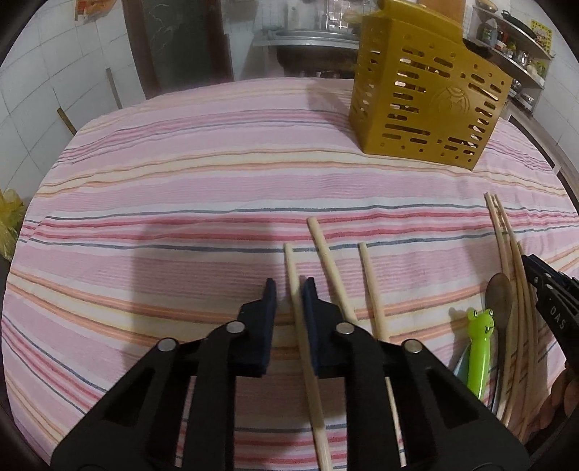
Q: Estimate the real-world distance between the yellow slotted utensil holder located at 430,90 and the spot at 262,104. Measure in m. Leave out the unit.
A: 0.188
Q: Distance of the yellow slotted utensil holder located at 430,90 from the lens, in m? Leave out the unit.
A: 0.132
Q: quick q: the spot at 384,123 under 0.079 m from the cam? Answer yes or no.
A: no
Q: Report the depth value at the spot at 414,342. Measure in m. Leave out the unit.
A: 0.065
Q: Which of the spot at 262,104 and the spot at 224,61 is at the front, depth-wise?
A: spot at 262,104
Q: The spot at 202,275 to the spot at 146,221, how far, in m? Leave out the unit.
A: 0.069
